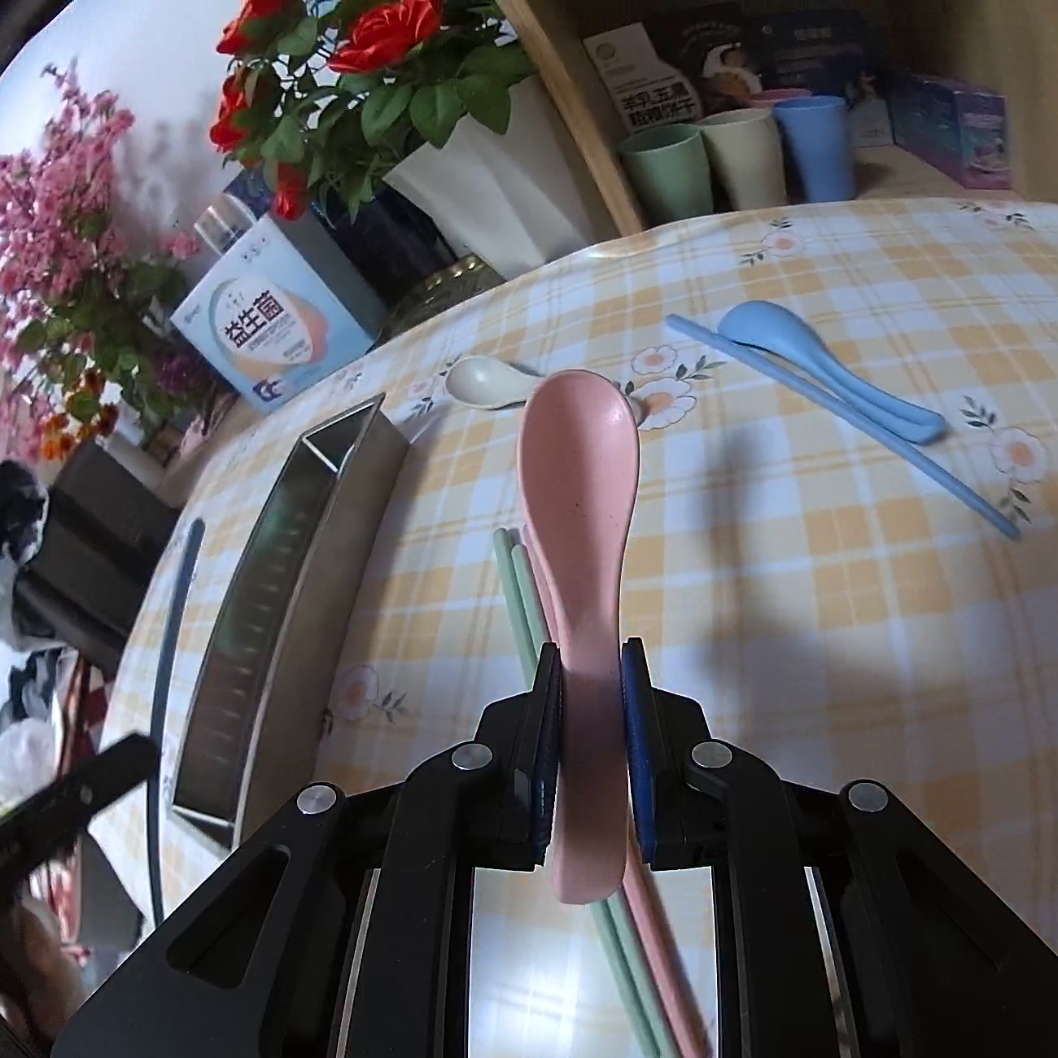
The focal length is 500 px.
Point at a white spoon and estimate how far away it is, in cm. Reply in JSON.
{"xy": [483, 383], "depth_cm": 30.9}
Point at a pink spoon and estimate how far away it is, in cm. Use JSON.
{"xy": [578, 449], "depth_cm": 14.7}
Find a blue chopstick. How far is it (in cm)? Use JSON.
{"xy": [681, 325], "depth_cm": 27.2}
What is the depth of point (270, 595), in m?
0.283
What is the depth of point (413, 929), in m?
0.044
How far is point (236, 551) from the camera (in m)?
0.374
